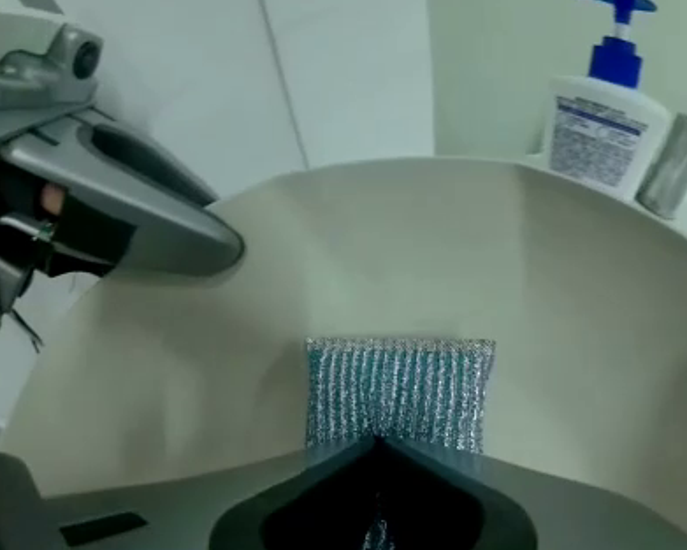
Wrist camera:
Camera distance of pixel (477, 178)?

11.2cm.

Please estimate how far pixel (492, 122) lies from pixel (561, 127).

16.7cm.

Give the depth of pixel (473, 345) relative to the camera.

11.1cm.

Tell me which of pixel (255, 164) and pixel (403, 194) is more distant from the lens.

Pixel (255, 164).

